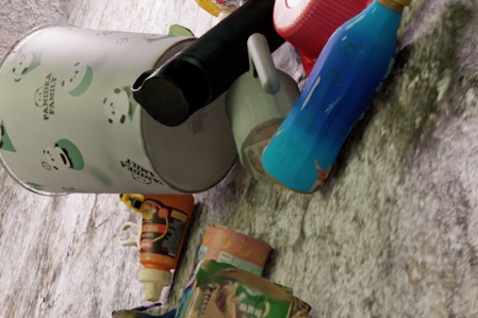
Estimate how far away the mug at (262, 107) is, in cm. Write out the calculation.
Edges: (252, 35), (270, 179)
True span ~ 14.9 cm
Span in pixels = sqrt((270 - 252)**2 + (179 - 35)**2) = 145 px
Focal length ~ 980 px
Distance from the camera = focal length * true span / span in pixels = 980 * 14.9 / 145 = 100.7 cm
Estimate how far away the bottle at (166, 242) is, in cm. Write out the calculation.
Edges: (172, 195), (145, 300)
True span ~ 13.7 cm
Span in pixels = sqrt((172 - 145)**2 + (300 - 195)**2) = 108 px
Distance from the camera = focal length * true span / span in pixels = 980 * 13.7 / 108 = 124.3 cm
